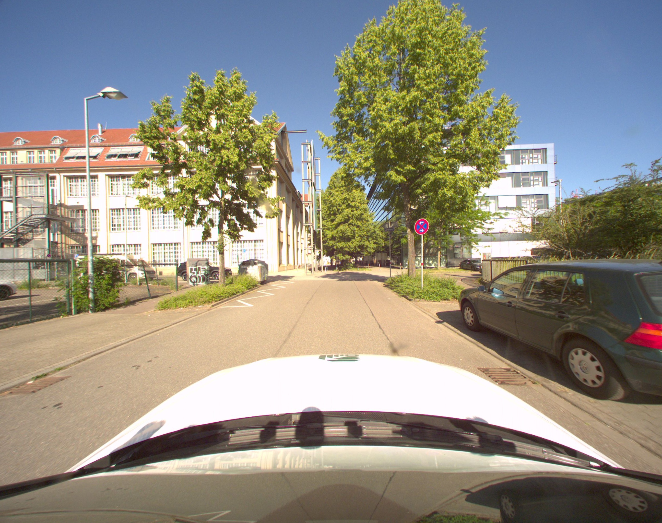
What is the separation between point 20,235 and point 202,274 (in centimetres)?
3409

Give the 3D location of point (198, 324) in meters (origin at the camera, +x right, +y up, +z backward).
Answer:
(-3.66, -1.69, -6.62)

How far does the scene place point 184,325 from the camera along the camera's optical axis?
6.50 m

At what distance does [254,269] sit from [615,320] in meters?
15.2

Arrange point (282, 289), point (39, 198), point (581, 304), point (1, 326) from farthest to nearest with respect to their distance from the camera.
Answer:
point (39, 198) > point (282, 289) > point (1, 326) > point (581, 304)

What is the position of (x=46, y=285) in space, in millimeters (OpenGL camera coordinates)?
(-22082, -1940, -18932)

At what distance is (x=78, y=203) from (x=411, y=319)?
5040 centimetres

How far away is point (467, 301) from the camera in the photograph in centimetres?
525

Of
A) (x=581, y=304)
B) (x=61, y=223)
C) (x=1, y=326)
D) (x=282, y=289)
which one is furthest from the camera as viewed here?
(x=61, y=223)

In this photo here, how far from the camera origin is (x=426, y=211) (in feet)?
37.9

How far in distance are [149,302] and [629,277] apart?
523 inches

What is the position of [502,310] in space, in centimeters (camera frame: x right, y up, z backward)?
(277, -83, -411)

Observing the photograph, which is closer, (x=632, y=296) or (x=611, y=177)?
(x=632, y=296)

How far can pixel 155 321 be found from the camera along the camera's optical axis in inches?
280

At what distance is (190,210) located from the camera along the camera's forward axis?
12.2 meters

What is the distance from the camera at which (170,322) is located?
6.84 metres

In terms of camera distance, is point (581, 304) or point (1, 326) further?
point (1, 326)

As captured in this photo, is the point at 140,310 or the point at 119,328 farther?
the point at 140,310

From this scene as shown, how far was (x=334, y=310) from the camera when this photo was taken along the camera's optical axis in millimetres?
7490

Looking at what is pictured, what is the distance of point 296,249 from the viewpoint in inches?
2138

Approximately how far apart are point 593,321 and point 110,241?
48.9m

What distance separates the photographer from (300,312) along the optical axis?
7425 mm

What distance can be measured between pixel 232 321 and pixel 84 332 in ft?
10.8
